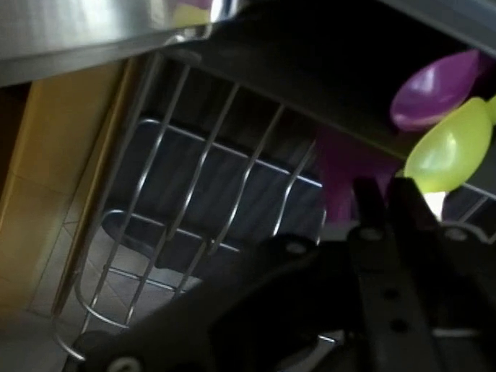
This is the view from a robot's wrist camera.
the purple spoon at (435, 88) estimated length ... 3.8 cm
